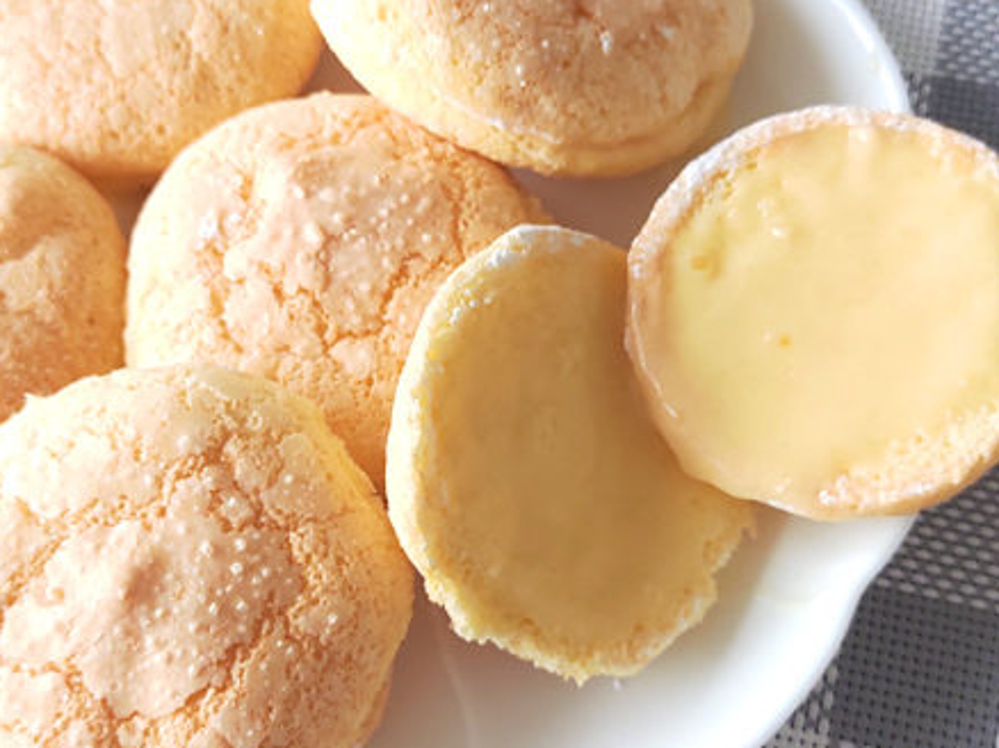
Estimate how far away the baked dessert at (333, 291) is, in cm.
20.4
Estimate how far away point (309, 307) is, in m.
0.185
